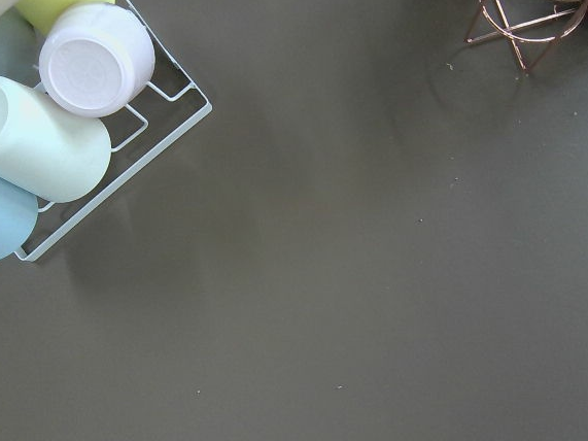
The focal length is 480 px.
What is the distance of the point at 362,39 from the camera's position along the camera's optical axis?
1.492 feet

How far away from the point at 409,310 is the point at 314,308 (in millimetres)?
82

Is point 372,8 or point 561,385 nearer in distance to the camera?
point 561,385

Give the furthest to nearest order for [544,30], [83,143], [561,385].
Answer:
1. [544,30]
2. [561,385]
3. [83,143]

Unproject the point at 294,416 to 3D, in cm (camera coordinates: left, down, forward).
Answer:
(0.0, 17.0, 41.1)

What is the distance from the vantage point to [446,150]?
43.2 centimetres

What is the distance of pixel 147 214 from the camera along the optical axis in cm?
45.0

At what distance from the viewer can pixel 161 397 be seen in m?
0.424

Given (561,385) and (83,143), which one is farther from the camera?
(561,385)

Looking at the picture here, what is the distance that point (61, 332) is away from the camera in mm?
441

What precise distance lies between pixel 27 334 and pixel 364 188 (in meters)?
0.339

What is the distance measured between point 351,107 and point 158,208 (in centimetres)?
20.3

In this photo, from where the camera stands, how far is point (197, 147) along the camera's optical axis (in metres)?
0.455

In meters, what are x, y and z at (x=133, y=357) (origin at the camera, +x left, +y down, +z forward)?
(0.145, 0.123, 0.432)

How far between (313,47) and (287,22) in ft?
0.121

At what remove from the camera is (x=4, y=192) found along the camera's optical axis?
1.133 feet

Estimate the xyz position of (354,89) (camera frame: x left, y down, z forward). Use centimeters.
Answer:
(-5.7, -12.2, 44.8)

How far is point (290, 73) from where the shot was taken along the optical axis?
17.98 inches

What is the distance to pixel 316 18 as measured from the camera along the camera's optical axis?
0.463m

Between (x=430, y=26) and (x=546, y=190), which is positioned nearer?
(x=546, y=190)

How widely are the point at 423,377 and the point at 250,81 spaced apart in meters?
0.311

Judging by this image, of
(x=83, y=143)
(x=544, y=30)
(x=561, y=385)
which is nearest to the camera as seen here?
(x=83, y=143)
